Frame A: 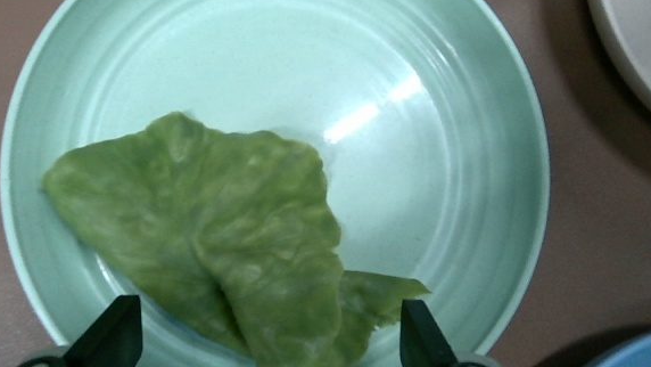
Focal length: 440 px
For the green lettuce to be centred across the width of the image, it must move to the right.
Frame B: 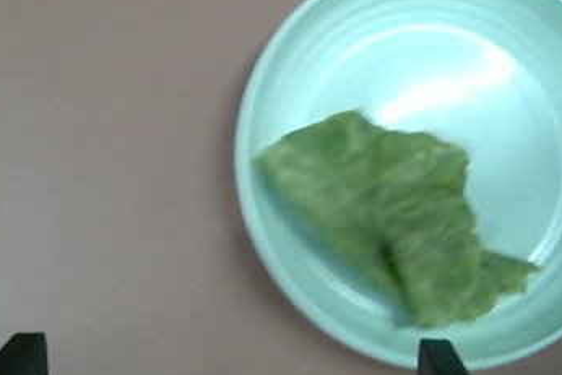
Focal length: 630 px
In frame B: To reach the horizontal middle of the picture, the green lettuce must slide left.
